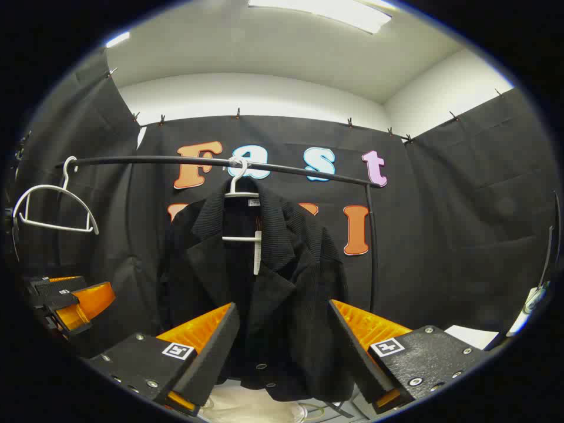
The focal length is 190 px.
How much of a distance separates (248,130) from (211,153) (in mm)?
288

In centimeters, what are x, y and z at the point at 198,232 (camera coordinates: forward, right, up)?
(33.9, -16.4, -4.6)

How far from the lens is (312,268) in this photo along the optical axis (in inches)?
10.53

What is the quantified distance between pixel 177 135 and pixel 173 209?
58.1 cm

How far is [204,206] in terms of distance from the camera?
0.371 metres

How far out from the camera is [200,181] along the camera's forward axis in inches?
38.92

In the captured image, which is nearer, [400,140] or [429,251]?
[429,251]

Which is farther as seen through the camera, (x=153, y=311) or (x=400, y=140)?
(x=400, y=140)

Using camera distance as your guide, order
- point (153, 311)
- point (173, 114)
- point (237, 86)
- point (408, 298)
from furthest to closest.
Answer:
point (237, 86) → point (173, 114) → point (408, 298) → point (153, 311)

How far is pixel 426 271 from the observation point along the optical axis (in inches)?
36.52

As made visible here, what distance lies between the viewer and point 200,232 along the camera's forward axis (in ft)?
1.111

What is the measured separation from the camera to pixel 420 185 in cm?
106.6

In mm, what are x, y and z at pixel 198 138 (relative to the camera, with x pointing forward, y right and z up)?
(1038, -536, 538)

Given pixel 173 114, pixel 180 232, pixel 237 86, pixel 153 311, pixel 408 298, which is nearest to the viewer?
pixel 180 232

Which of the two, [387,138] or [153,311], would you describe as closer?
[153,311]

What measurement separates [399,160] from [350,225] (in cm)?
71.5

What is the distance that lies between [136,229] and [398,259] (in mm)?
1553

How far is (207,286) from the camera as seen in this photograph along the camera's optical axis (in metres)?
0.310

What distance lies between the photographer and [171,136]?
3.330ft

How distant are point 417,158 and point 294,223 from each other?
1340mm

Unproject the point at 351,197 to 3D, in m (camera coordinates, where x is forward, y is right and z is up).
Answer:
(1.029, 0.403, 0.096)

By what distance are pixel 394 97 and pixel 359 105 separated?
22.60 inches

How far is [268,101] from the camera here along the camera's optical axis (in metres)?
1.690
